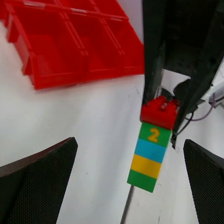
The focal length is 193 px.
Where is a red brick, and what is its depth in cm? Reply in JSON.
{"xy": [159, 112], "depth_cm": 18.4}
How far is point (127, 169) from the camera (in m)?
0.471
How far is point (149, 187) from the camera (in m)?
0.216
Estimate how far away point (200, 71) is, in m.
0.172
